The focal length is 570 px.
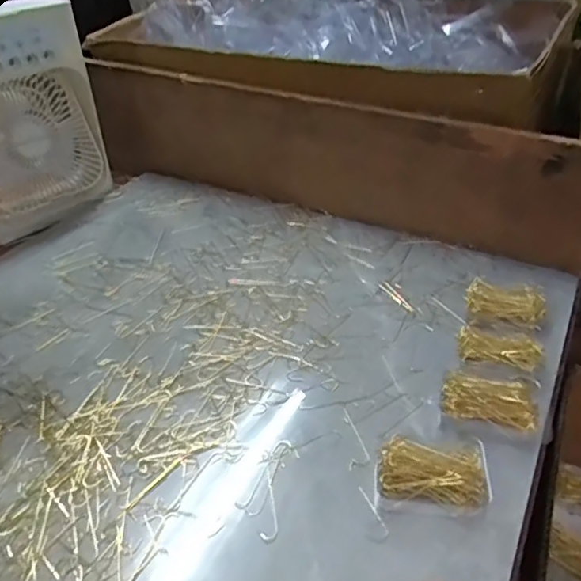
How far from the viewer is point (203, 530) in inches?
14.89

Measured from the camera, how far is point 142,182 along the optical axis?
0.828 meters

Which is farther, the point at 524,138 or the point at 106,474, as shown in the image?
the point at 524,138

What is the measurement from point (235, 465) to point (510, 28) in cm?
78.8

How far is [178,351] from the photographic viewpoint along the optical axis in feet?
1.728

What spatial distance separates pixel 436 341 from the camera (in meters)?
0.523

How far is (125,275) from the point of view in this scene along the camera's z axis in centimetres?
63.6

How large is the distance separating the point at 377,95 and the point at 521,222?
233 millimetres

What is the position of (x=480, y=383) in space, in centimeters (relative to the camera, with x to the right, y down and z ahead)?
(15.6, 7.6, 45.7)

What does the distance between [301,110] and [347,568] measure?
1.622 feet

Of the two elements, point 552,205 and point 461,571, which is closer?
point 461,571

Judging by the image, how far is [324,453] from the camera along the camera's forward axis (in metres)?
0.428

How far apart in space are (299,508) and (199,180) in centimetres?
58.5

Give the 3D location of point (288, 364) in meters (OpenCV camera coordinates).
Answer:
(-0.002, 0.067, 0.512)

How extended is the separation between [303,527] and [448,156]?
0.426 metres

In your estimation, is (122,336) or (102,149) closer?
(122,336)

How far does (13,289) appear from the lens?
2.039ft

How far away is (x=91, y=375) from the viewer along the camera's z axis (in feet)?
1.642

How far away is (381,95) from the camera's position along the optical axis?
0.692 m

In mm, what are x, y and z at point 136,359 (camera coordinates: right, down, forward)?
(-140, 63, 518)

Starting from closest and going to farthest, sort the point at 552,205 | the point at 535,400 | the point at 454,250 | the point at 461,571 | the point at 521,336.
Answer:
the point at 461,571, the point at 535,400, the point at 521,336, the point at 552,205, the point at 454,250

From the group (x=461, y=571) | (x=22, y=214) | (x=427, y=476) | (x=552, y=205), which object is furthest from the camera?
(x=22, y=214)

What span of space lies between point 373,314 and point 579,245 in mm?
262
